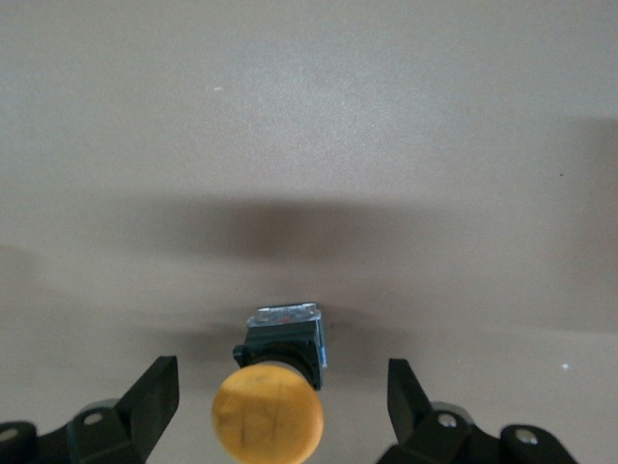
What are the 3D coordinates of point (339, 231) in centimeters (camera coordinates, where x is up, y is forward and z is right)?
(0.1, 19.3, 1.4)

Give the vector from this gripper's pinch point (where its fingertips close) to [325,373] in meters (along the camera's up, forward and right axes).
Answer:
(-0.017, 0.041, 0.019)

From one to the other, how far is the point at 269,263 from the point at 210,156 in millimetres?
62

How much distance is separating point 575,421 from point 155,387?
8.93 inches

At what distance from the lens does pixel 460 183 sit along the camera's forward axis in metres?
0.189

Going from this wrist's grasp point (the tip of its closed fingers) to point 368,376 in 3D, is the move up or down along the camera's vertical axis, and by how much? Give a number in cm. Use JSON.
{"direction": "down", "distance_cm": 1.9}

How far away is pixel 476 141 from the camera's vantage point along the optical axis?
186 mm

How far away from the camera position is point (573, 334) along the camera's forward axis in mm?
203

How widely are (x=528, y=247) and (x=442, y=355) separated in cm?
7.3

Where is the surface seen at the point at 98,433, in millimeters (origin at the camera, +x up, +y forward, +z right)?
(-55, 101, -58)

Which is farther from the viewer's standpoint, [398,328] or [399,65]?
[398,328]

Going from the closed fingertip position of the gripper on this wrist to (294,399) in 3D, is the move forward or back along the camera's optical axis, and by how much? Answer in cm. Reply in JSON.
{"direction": "back", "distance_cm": 4.2}

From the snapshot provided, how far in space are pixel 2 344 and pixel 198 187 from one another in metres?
0.140

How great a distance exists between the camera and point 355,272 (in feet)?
0.645

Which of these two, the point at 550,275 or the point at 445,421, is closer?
the point at 445,421

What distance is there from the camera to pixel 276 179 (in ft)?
0.619

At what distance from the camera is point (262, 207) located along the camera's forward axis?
19.1cm

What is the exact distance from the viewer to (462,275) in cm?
19.7

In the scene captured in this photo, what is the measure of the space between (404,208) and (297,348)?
0.288 feet

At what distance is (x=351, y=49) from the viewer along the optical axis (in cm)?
17.9

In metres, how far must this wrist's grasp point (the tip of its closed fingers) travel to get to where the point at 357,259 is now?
0.066

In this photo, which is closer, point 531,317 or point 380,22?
point 380,22

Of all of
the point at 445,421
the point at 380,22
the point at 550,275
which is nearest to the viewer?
the point at 445,421

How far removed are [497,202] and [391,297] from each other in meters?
0.073

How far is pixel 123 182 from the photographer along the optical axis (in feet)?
0.618

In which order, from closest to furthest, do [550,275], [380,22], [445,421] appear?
[445,421], [380,22], [550,275]

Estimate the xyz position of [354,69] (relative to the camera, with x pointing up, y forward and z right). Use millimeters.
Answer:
(80, 180, 21)
